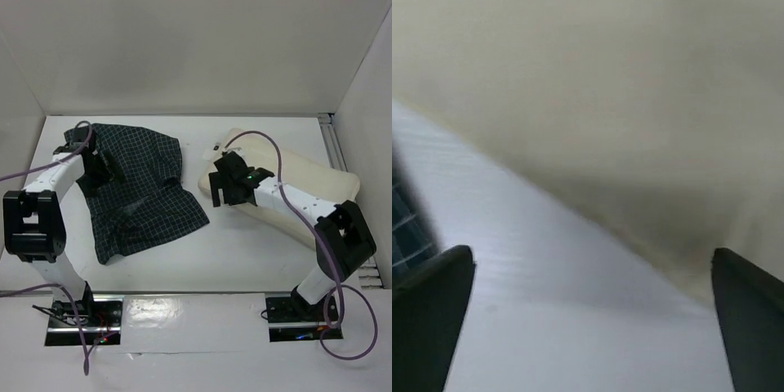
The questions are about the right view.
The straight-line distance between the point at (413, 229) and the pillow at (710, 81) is 6.3 inches.
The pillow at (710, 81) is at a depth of 7.9 inches.
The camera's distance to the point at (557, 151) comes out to 8.3 inches.
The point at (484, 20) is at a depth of 7.7 inches.
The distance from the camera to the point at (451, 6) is 7.6 inches.
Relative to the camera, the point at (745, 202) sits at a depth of 8.5 inches.
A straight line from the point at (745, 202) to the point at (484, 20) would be 5.9 inches long.
